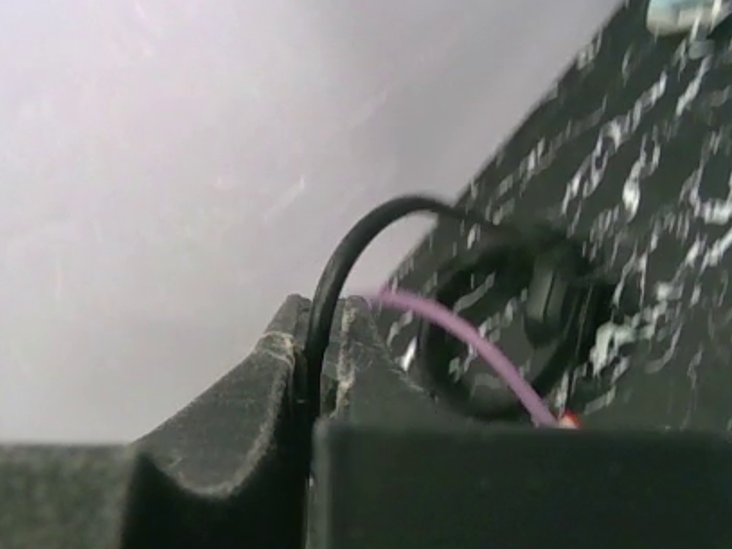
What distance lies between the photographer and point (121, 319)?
0.763m

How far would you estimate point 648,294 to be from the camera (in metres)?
0.635

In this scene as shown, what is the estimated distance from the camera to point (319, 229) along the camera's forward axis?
816 millimetres

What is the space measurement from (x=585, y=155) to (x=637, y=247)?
124mm

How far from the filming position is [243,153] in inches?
28.97

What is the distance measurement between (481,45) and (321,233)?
0.842ft

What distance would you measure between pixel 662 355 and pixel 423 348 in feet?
0.747

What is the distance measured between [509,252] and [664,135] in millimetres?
173

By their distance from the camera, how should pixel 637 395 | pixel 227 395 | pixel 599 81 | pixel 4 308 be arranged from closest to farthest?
pixel 227 395 < pixel 637 395 < pixel 4 308 < pixel 599 81

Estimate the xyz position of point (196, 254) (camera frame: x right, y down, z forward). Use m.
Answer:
(-0.166, -0.020, 0.766)

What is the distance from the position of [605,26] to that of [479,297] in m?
0.321

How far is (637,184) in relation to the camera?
689 mm

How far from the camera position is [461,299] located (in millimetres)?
767

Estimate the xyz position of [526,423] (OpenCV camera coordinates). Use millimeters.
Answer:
(132, 122, 650)

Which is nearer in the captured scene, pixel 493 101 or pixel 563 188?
pixel 563 188

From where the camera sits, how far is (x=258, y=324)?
84.0cm

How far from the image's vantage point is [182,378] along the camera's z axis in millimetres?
830

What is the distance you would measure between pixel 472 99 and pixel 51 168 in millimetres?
427

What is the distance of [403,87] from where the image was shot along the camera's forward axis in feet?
2.557

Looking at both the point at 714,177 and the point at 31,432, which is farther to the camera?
the point at 31,432

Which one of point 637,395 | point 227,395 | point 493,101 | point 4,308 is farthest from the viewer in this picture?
point 493,101

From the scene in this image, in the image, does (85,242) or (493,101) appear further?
(493,101)

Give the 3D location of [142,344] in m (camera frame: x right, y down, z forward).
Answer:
(-0.224, 0.070, 0.789)
